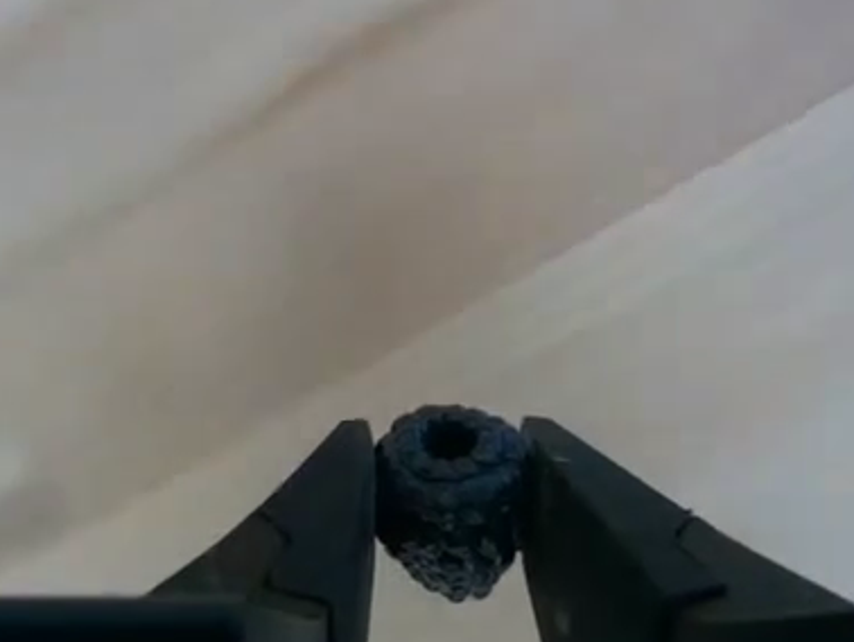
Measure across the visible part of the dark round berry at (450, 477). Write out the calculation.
True size: about 2.6 cm
Opposite edges: (435, 590), (460, 404)
Size in pixels = sqrt((460 - 435)^2 + (590 - 404)^2) = 188 px
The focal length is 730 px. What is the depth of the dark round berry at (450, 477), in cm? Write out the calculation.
Depth = focal length * true size / size in pixels = 730 * 2.6 / 188 = 10.1 cm
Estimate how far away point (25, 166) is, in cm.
13.1
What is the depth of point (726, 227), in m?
0.14
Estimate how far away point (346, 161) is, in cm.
13.2
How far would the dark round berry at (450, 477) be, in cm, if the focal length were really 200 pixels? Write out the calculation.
Depth = focal length * true size / size in pixels = 200 * 2.6 / 188 = 2.8 cm
